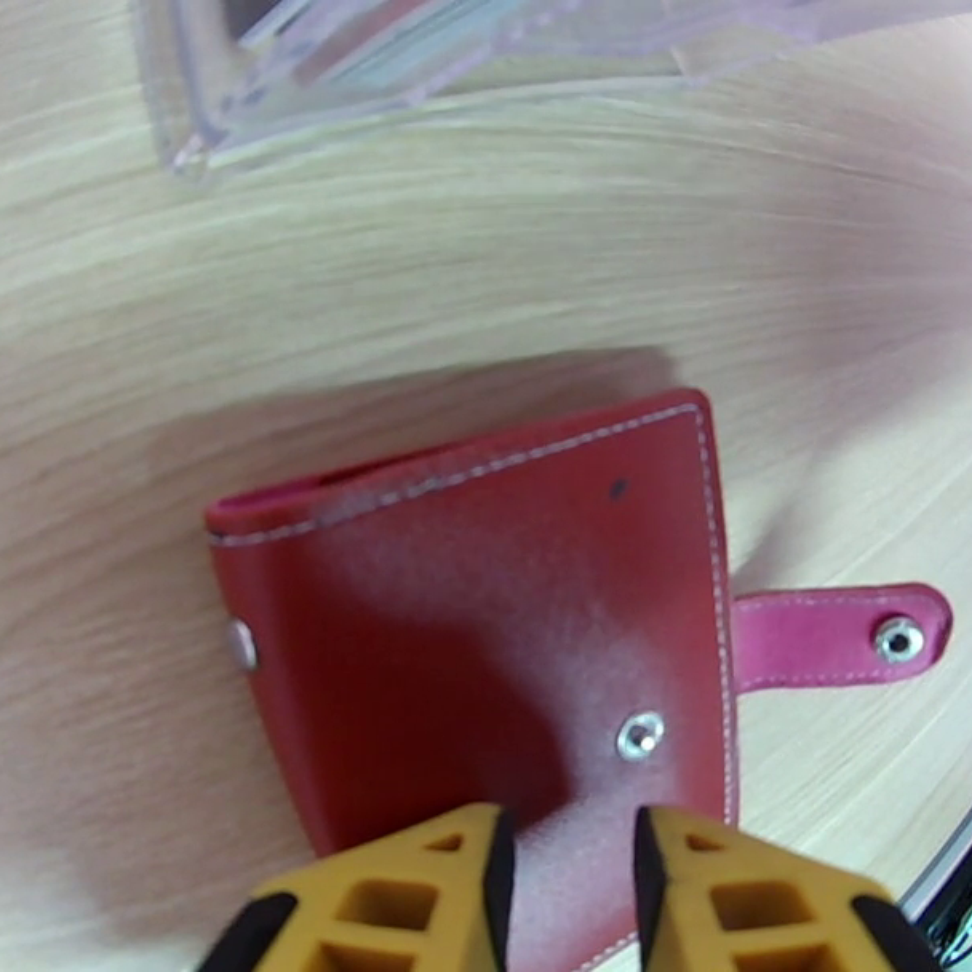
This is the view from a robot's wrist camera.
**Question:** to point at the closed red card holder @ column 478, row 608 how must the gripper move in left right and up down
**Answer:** 14 mm to the left; 31 mm up

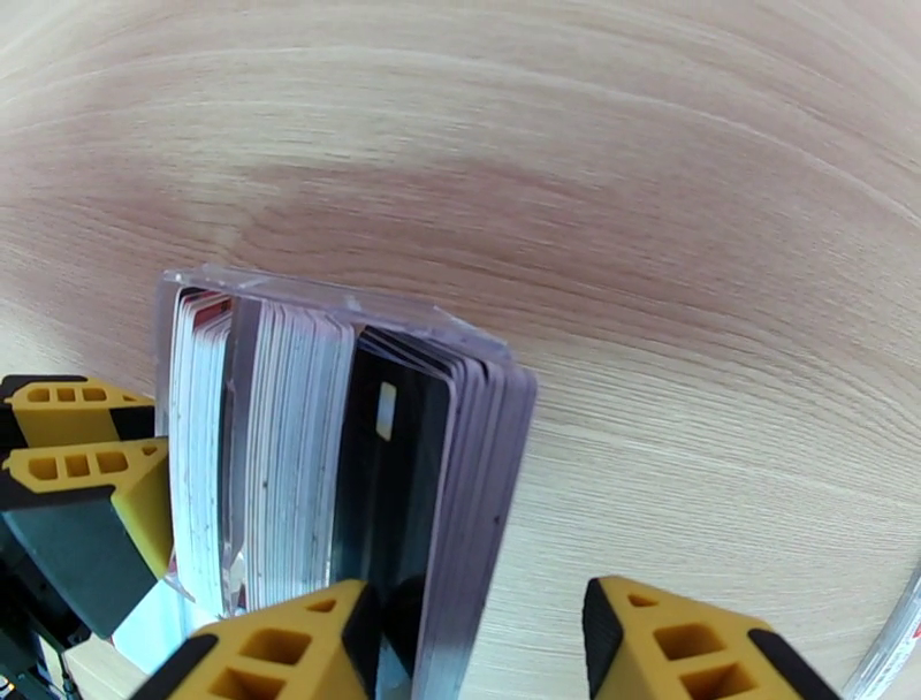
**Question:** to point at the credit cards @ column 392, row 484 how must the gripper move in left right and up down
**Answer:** 18 mm to the left; 24 mm up

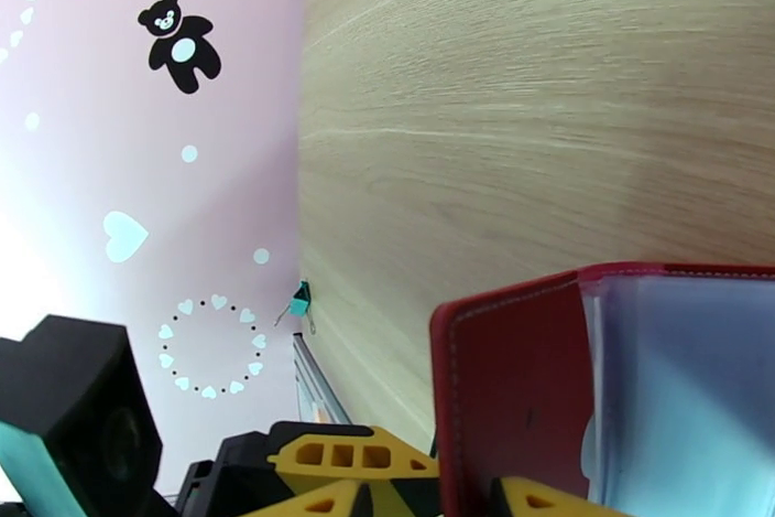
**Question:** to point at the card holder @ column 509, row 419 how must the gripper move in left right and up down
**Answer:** 17 mm to the right; 10 mm up

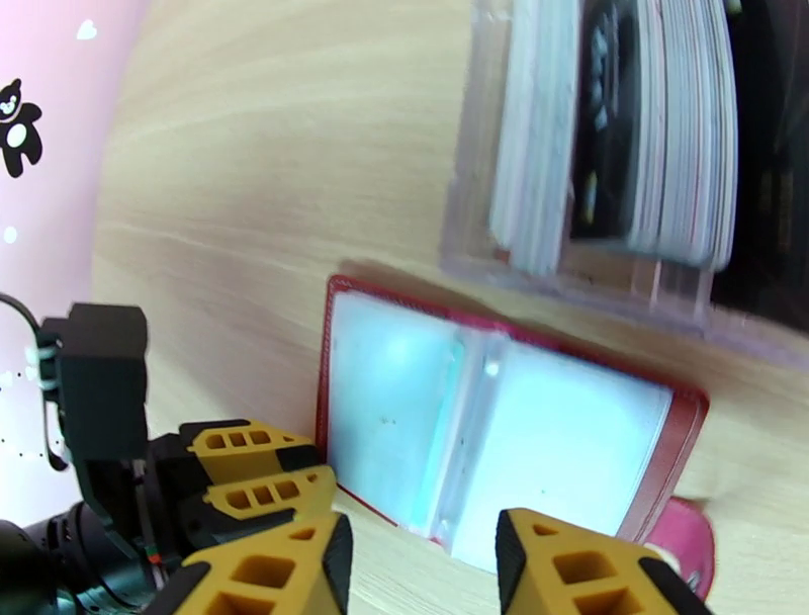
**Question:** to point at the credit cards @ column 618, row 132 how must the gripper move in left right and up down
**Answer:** 38 mm to the right; 85 mm up

